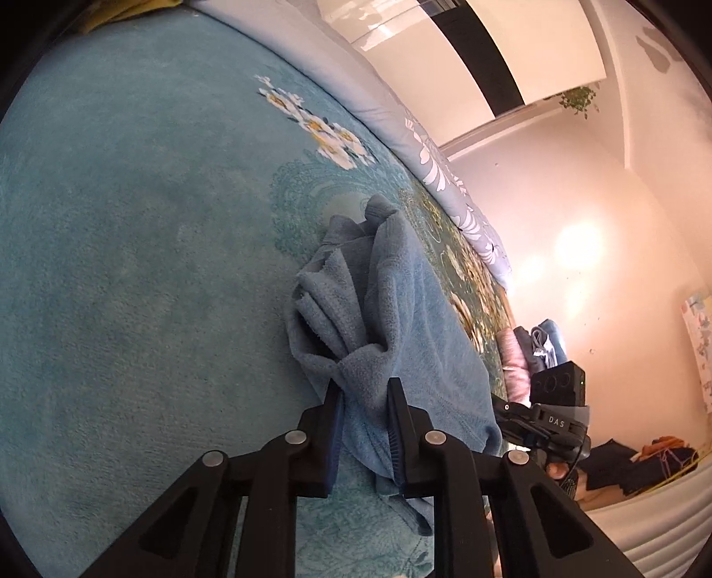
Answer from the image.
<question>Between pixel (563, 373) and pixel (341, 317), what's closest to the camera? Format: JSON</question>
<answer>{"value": "pixel (341, 317)"}</answer>
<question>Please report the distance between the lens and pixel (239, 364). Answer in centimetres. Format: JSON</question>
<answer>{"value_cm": 11.8}</answer>
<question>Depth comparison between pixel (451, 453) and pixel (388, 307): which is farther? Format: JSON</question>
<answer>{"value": "pixel (388, 307)"}</answer>
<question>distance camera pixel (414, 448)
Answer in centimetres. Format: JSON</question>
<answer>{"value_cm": 8.0}</answer>
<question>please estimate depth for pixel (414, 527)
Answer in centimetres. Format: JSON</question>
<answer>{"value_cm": 16.8}</answer>
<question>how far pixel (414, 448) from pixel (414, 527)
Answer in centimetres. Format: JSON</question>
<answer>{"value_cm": 15.9}</answer>
